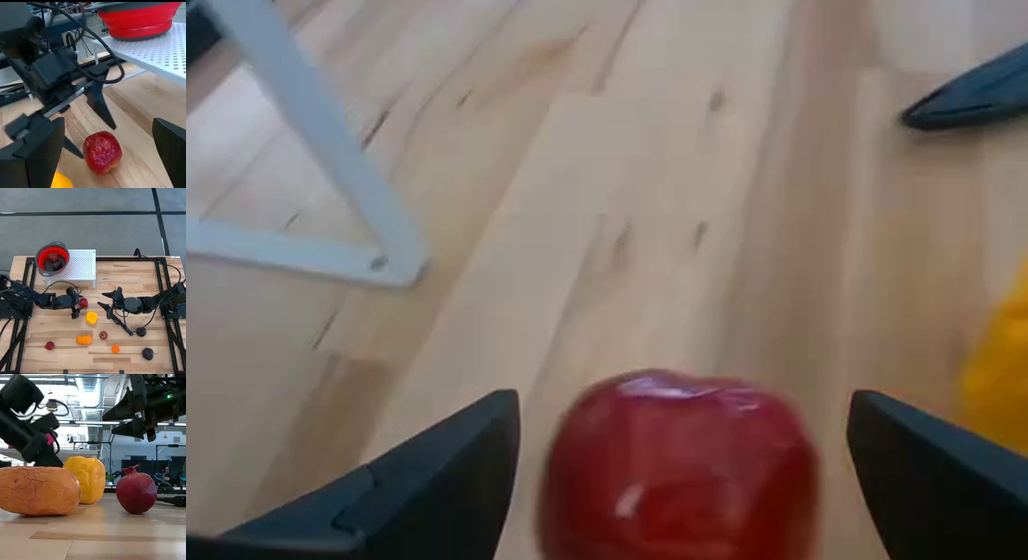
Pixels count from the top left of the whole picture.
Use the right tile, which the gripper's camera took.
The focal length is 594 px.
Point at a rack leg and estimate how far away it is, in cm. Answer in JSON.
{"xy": [327, 145], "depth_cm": 16.7}
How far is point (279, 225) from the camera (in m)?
0.247
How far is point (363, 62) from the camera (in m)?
0.316
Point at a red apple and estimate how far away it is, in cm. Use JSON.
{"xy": [680, 501], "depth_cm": 10.5}
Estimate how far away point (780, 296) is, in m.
0.194
